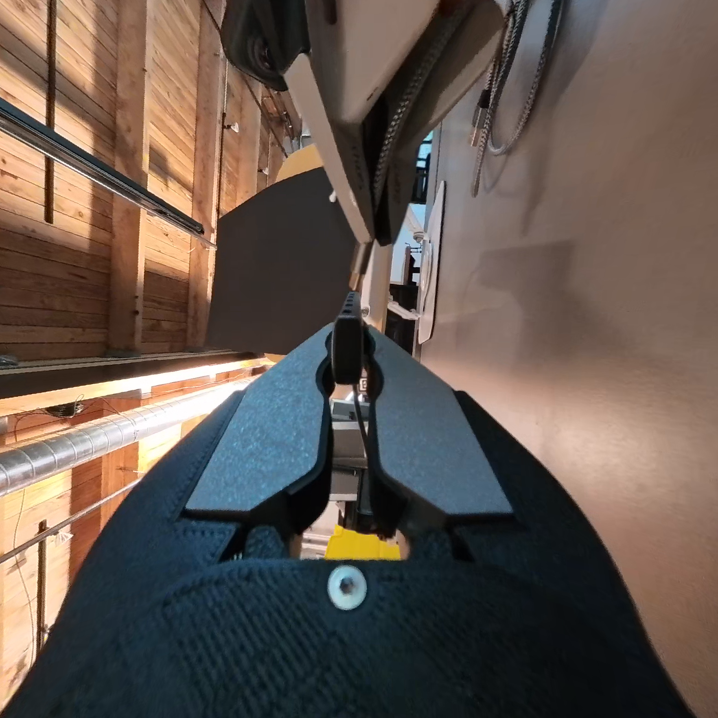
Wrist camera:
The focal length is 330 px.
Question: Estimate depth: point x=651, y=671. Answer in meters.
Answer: Its depth is about 0.046 meters.

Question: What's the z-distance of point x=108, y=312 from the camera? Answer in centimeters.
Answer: Looks like 306.1 centimeters.

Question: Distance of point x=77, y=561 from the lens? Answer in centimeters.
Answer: It's roughly 292.5 centimeters from the lens.

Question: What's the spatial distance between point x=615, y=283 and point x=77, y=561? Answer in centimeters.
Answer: 431.0 centimeters

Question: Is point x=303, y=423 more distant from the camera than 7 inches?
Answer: no

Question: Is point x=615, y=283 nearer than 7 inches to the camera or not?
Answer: yes

